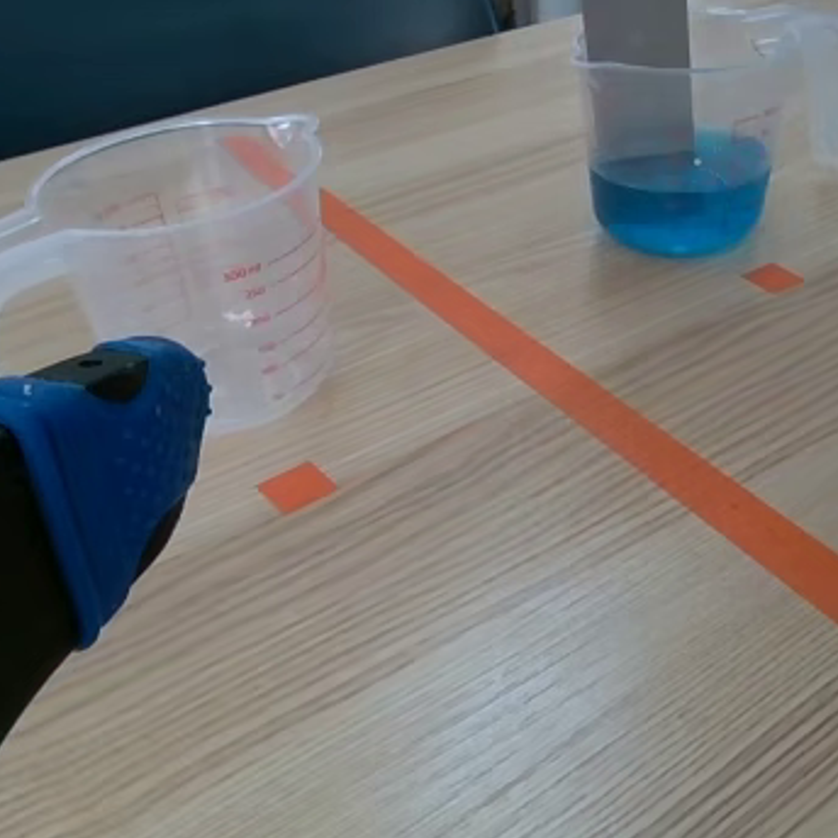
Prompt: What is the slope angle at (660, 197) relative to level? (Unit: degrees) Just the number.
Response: 85

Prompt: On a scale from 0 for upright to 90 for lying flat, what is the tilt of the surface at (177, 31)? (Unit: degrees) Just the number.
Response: 30

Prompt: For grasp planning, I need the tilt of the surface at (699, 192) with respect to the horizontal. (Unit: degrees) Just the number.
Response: 86

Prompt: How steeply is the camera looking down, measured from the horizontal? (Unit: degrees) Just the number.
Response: 36

